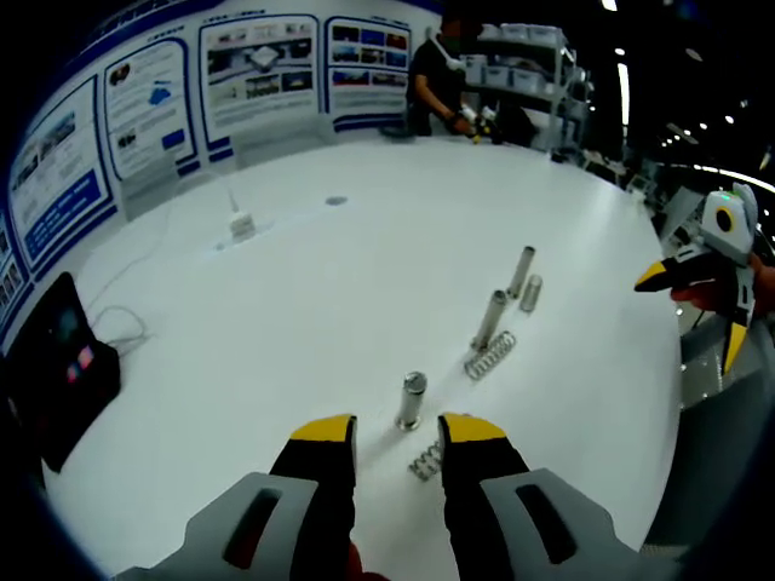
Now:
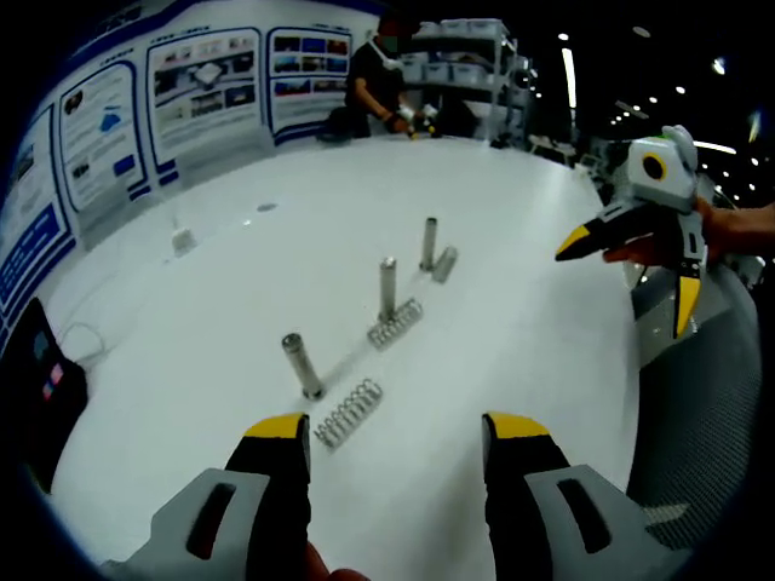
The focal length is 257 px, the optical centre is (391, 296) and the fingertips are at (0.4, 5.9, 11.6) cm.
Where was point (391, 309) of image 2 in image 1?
[487, 338]
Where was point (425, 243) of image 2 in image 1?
[518, 271]
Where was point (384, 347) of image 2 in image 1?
[479, 379]
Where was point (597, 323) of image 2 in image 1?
[652, 362]
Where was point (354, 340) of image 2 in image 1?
[447, 369]
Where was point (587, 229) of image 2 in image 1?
[664, 266]
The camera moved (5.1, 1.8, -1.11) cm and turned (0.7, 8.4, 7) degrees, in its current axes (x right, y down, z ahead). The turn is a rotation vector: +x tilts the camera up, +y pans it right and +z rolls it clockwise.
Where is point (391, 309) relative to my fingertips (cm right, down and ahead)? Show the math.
In image 1: (487, 338)
Lens distortion: too large to triangulate
Depth ≈ 20.9 cm
Right of the camera = (x − centre x) × depth / focal length = (391 − 391) × 20.9 / 257 = 0.0 cm
Down from the camera = (y − centre y) × depth / focal length = (309 − 296) × 20.9 / 257 = 1.1 cm
From the fingertips = (right, down, depth) − fingertips = (0.0, 1.1, 20.9) − (0.4, 5.9, 11.6) = (-0.4, -4.8, 9.3) cm
Between the fingers? no
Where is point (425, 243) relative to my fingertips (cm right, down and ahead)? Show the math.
In image 1: (518, 271)
Lens distortion: too large to triangulate
Depth ≈ 25.4 cm
Right of the camera ≈ 3.5 cm
Down from the camera ≈ -5.3 cm
From the fingertips = (right, down, depth) − fingertips = (3.5, -5.3, 25.4) − (0.4, 5.9, 11.6) = (3.1, -11.2, 13.8) cm
Between the fingers? no
